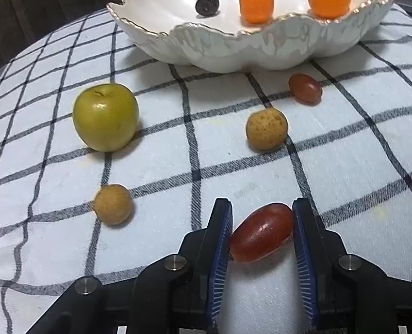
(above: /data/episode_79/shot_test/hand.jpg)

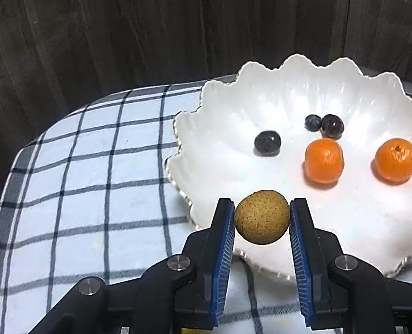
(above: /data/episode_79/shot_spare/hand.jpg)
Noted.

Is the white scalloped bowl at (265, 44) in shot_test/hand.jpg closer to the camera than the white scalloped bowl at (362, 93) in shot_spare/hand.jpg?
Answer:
Yes
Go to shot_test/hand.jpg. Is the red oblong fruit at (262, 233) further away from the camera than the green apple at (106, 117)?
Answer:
No
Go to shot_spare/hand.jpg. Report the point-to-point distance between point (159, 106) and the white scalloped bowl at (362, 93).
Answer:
27.4 cm
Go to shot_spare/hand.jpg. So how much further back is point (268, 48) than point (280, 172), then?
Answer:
35.1 cm
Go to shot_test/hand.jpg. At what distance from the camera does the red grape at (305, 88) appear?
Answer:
19.7 cm
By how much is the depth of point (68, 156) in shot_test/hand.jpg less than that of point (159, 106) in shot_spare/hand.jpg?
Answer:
20.1 cm
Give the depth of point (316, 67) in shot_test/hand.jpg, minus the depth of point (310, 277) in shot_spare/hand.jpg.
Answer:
15.5 cm
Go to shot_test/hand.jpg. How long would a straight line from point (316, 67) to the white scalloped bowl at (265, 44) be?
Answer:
7.7 cm
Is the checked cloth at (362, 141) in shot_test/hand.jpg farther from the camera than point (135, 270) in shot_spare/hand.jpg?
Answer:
No
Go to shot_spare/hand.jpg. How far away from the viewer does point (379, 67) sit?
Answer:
49.4 cm
